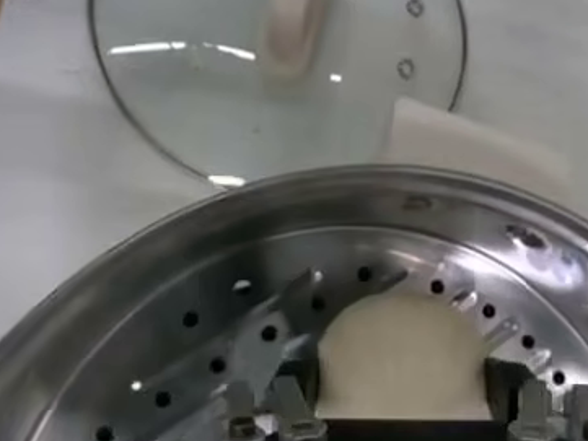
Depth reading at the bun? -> 22.1 centimeters
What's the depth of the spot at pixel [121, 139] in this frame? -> 40.4 centimeters
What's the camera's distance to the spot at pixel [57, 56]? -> 41.7 centimeters
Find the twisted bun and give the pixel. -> no twisted bun visible
